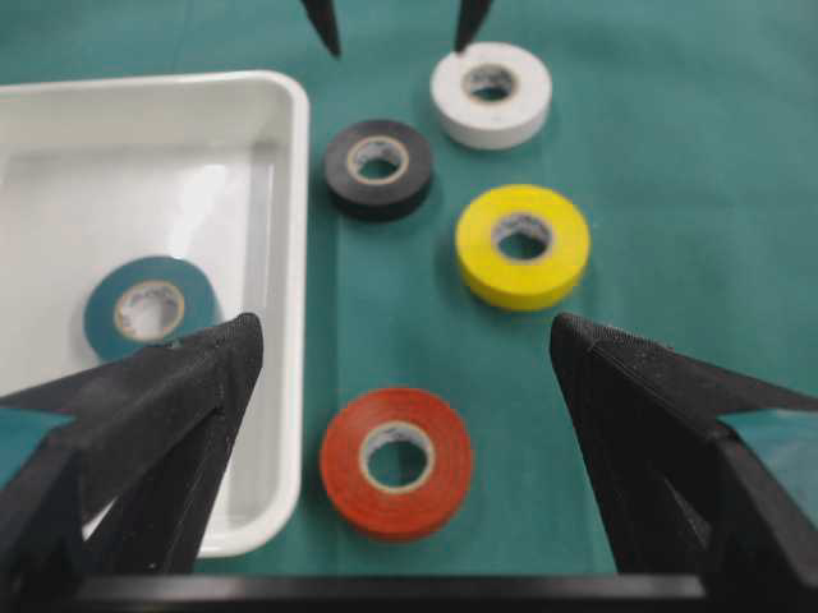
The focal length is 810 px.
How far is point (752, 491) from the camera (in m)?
0.088
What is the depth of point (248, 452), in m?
0.423
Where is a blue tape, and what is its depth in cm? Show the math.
Pixel: (109, 339)
Opposite edges: (85, 324), (208, 281)
Span in the image = sqrt((208 - 85)**2 + (324 - 281)**2) = 130 px
Actual span ~ 7.0 cm
Distance = focal length * actual span / span in the image = 810 * 7.0 / 130 = 43.6 cm
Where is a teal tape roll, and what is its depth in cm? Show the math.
Pixel: (155, 300)
Opposite edges: (85, 324), (207, 280)
Span in the image = sqrt((207 - 85)**2 + (324 - 280)**2) = 130 px
Actual span ~ 7.0 cm
Distance = focal length * actual span / span in the image = 810 * 7.0 / 130 = 43.6 cm
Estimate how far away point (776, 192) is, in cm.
49.9
